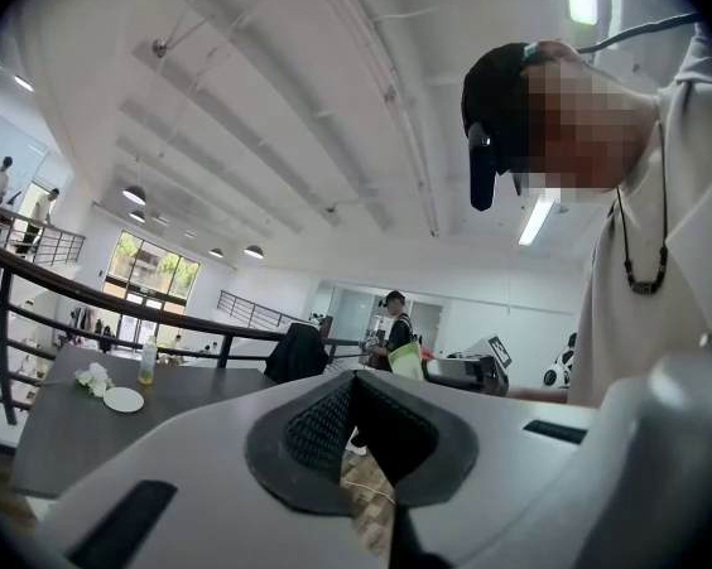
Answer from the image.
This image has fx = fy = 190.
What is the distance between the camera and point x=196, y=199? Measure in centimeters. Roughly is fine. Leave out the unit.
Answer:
422
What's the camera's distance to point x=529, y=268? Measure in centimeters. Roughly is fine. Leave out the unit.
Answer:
268
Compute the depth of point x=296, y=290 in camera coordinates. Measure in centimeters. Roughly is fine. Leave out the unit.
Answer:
533
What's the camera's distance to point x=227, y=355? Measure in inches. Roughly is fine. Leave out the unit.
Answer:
46
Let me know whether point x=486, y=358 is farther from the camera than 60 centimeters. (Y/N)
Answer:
N
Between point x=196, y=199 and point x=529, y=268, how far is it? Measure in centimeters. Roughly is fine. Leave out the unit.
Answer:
807
